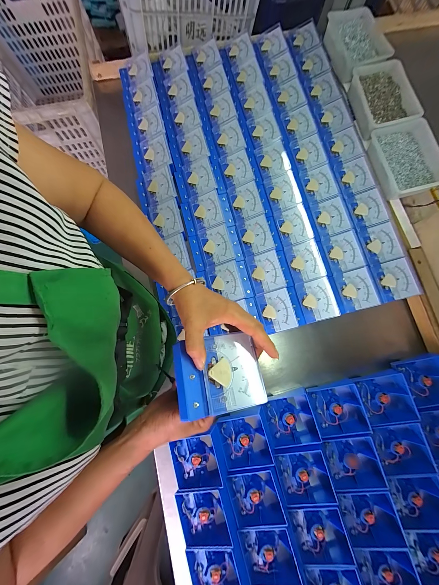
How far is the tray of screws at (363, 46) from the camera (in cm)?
57.1
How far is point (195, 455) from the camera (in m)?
0.397
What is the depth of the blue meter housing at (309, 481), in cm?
41.7
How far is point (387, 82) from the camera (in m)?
0.517
